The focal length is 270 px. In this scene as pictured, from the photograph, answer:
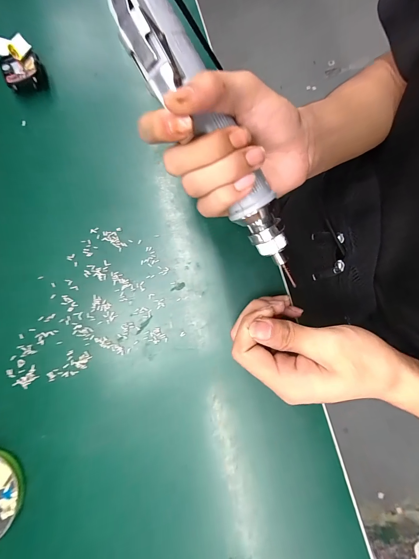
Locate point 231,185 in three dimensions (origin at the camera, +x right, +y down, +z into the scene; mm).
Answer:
(13, -57, 155)

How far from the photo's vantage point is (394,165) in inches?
10.91

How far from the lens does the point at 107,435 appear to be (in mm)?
268

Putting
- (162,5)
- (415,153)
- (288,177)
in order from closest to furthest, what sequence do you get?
(162,5) < (288,177) < (415,153)

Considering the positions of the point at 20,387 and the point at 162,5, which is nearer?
the point at 162,5

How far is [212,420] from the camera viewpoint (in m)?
0.263

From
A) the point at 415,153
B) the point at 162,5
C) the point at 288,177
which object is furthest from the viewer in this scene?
the point at 415,153

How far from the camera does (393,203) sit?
296 mm

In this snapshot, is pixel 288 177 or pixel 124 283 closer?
pixel 288 177

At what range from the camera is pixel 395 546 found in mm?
922

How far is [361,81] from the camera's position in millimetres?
261

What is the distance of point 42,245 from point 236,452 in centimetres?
26.6

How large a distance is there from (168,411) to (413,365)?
0.201m

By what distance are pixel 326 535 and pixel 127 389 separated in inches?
7.98

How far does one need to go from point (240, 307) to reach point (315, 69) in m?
1.375

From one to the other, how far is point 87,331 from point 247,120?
0.750 feet

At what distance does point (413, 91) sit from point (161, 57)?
26.4 cm

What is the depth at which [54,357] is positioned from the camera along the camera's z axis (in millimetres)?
269

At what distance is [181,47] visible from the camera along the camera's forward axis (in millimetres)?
139

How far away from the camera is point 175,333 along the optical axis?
0.268 metres

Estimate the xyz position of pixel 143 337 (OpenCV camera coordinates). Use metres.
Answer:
(-0.061, 0.050, 0.268)

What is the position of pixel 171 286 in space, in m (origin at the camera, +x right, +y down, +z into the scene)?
(-0.037, 0.004, 0.270)
